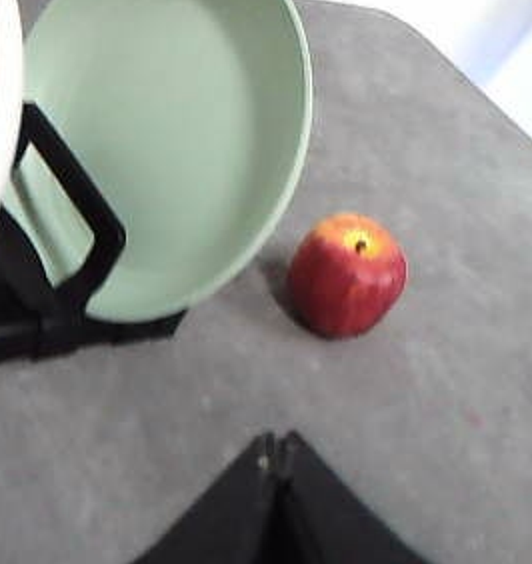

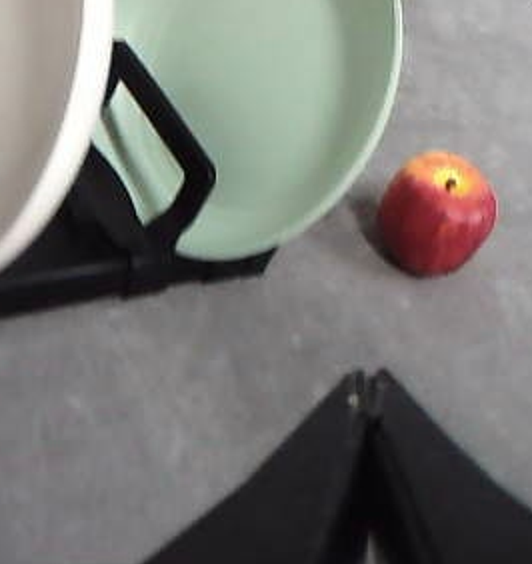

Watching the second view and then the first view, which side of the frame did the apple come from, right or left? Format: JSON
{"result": "right"}
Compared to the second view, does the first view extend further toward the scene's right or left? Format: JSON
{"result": "right"}
